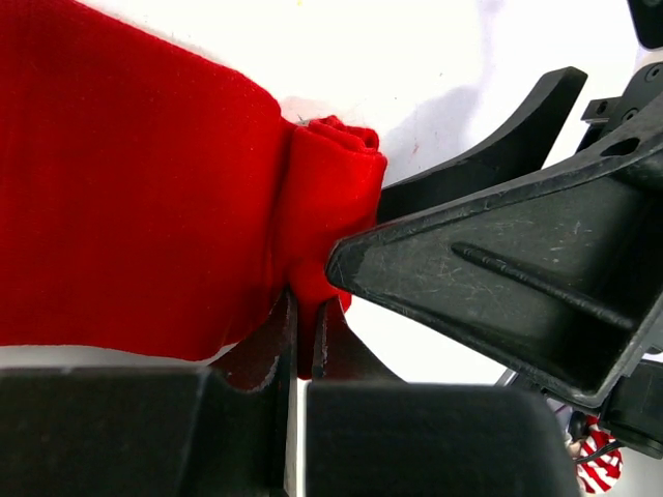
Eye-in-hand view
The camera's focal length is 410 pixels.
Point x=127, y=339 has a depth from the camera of 11.9 cm.
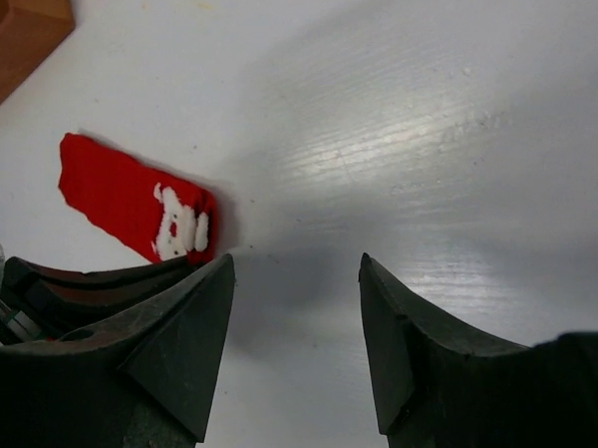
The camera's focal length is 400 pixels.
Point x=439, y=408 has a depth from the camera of 5.8 cm.
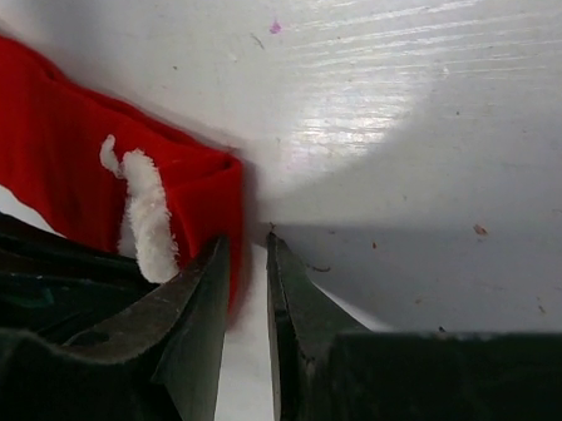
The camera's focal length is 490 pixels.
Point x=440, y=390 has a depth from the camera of 3.3 cm.
